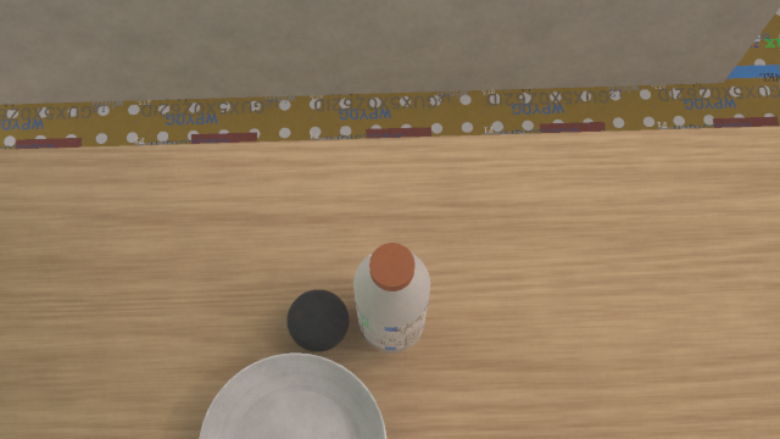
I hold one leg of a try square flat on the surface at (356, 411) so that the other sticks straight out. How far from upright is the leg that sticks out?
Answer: approximately 54°
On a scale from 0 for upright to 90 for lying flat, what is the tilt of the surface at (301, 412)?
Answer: approximately 90°
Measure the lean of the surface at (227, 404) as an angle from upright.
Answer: approximately 26°
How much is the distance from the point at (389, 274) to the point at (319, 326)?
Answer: approximately 13.7 centimetres
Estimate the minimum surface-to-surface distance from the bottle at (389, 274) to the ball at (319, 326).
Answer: approximately 0.7 centimetres
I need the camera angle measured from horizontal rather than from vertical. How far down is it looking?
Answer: approximately 72°
